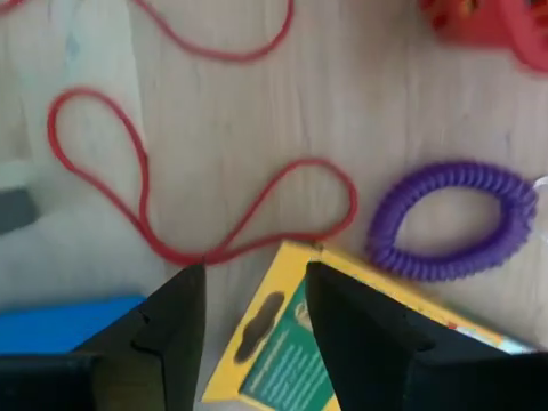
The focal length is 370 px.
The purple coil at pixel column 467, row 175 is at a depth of 4.9 inches.
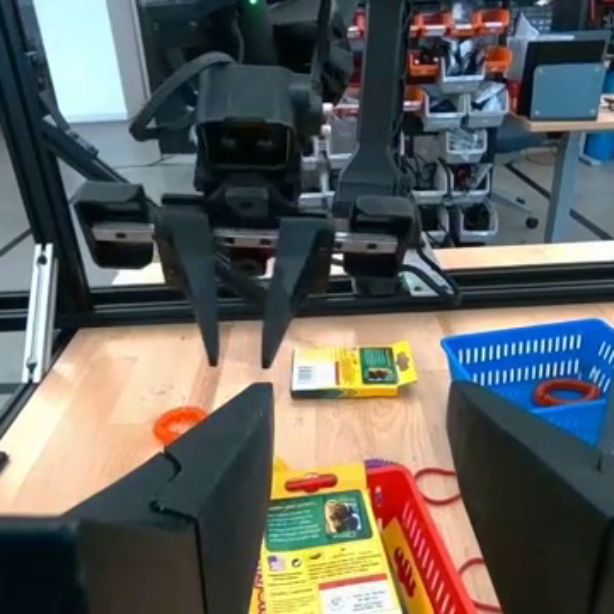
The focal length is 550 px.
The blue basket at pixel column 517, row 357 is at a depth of 19.3 inches.
